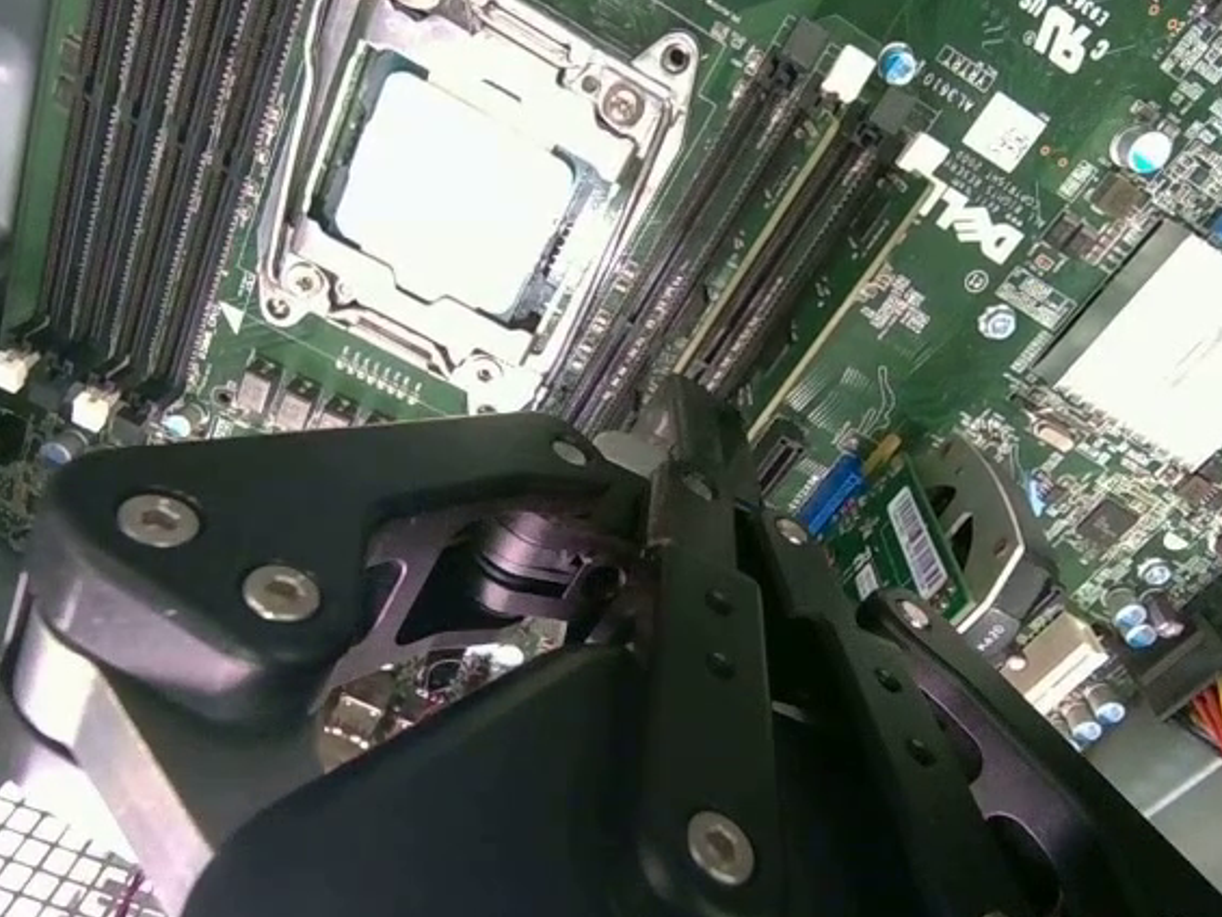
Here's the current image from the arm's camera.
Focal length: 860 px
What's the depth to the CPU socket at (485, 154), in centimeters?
Approximately 17.9 cm.
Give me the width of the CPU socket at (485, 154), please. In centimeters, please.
Approximately 7.3 cm.
